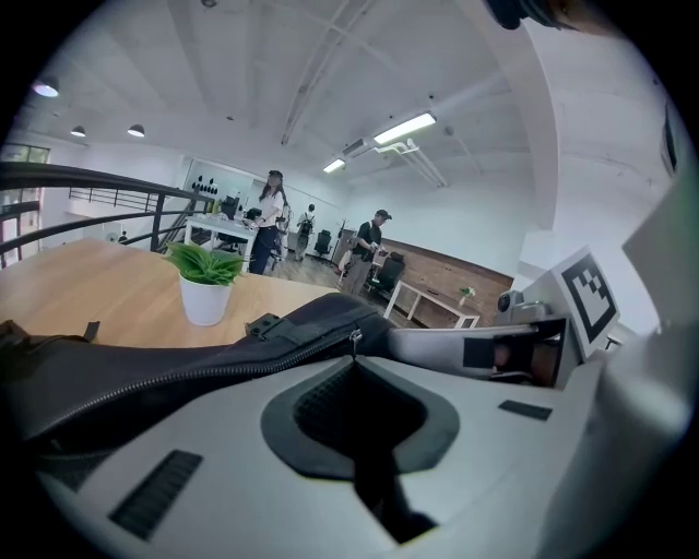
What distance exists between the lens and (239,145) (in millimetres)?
3663

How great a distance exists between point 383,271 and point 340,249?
2124 mm

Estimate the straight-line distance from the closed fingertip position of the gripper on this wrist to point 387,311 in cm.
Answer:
277.9

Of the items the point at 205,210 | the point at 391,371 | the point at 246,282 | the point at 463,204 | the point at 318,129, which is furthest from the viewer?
the point at 318,129

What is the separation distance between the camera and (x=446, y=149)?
2.243 metres

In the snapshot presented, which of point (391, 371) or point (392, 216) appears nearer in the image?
point (391, 371)

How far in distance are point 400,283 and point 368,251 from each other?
0.762m

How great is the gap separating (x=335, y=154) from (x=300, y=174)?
4.490ft

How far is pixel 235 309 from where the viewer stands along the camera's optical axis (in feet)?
1.145

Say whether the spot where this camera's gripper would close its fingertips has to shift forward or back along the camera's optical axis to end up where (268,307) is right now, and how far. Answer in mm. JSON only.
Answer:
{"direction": "forward", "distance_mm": 313}

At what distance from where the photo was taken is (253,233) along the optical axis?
1700 mm

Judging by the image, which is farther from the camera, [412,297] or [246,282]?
[412,297]

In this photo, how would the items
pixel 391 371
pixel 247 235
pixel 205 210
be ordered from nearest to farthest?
pixel 391 371
pixel 247 235
pixel 205 210

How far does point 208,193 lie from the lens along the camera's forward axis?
13.360 feet

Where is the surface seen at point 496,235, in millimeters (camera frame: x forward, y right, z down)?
(1966, 2218, -634)

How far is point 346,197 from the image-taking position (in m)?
5.471

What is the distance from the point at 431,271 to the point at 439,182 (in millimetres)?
1756

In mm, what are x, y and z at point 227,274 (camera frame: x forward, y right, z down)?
(259, -222, -4)

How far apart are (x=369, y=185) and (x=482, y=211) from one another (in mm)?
3497

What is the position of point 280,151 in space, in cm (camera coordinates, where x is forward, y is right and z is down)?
(422.5, -220.0, -398.8)

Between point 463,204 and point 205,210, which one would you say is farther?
point 463,204

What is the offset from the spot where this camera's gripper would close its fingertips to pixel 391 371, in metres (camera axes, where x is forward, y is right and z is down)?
(-0.029, 0.015, -0.002)

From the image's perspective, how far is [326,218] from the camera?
545.3cm

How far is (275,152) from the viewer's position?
4.193 metres

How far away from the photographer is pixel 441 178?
2.557m

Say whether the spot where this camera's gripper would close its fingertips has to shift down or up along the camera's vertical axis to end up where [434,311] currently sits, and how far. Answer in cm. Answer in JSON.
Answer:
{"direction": "down", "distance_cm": 55.2}

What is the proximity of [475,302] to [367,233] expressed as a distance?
1.961 metres
